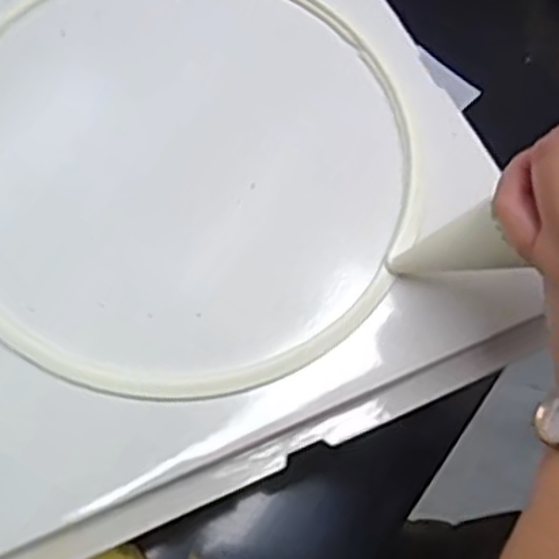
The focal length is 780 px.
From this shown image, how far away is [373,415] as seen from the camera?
1.282 feet

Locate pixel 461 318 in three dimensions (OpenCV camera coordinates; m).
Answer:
(0.087, 0.018, 0.393)

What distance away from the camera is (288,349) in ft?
1.234

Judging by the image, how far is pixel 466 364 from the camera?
0.393 meters

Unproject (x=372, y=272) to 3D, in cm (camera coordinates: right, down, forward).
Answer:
(4.4, -0.4, 39.1)

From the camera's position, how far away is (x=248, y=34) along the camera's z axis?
0.444 meters

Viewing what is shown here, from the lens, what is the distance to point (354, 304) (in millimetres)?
387

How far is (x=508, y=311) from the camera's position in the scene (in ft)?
1.277

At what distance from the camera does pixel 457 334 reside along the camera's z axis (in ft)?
1.289

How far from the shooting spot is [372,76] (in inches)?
17.32

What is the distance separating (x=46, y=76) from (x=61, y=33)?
3.0 centimetres

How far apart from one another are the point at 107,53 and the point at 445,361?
0.805 feet

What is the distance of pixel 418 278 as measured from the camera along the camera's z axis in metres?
0.395

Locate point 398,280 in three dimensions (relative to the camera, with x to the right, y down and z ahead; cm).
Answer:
(5.7, 0.0, 39.5)
